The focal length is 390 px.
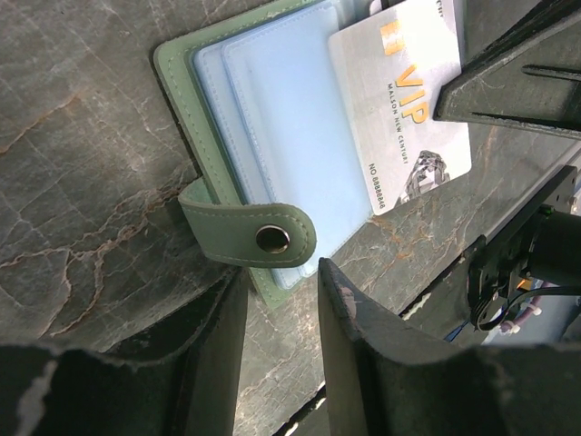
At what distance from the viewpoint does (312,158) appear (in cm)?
14.7

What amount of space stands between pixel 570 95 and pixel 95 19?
18.5cm

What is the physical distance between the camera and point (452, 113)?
0.556 ft

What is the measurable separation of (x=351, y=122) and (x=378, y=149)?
21mm

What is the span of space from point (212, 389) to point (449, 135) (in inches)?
6.01

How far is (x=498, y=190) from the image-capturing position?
0.983 ft

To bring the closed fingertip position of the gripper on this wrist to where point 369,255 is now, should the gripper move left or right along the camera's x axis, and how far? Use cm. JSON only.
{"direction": "right", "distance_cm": 4.6}

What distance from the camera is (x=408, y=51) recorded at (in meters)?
0.157

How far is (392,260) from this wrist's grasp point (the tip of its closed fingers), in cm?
9.8

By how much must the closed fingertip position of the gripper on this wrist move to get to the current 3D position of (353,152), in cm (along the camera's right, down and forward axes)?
(3.0, -4.6, 1.2)

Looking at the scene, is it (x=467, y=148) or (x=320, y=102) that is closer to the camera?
(x=320, y=102)

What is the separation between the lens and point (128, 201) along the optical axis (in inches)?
4.60

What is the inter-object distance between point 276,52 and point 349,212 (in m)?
0.073

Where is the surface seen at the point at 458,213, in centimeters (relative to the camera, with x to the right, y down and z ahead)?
(11.3, -0.3, 26.4)

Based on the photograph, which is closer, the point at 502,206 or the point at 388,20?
the point at 388,20

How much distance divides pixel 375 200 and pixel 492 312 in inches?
8.66

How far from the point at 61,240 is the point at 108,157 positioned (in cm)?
2.6

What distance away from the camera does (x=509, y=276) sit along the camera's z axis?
12.94 inches

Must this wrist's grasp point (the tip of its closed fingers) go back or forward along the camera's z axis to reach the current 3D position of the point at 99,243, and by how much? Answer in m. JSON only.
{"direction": "back", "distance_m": 0.035}

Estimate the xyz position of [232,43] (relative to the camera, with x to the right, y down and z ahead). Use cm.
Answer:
(-1.8, -5.3, 11.8)

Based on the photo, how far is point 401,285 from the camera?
0.782 ft

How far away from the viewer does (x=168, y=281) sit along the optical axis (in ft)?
0.436

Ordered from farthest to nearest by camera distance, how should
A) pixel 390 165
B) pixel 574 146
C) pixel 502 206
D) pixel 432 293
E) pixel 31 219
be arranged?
pixel 574 146, pixel 502 206, pixel 432 293, pixel 390 165, pixel 31 219

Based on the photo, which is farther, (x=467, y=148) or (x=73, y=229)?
(x=467, y=148)

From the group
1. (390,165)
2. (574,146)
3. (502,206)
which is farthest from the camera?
(574,146)

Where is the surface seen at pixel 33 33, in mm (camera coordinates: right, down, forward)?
(-61, -44, 92)

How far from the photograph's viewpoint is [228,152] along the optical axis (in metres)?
0.127
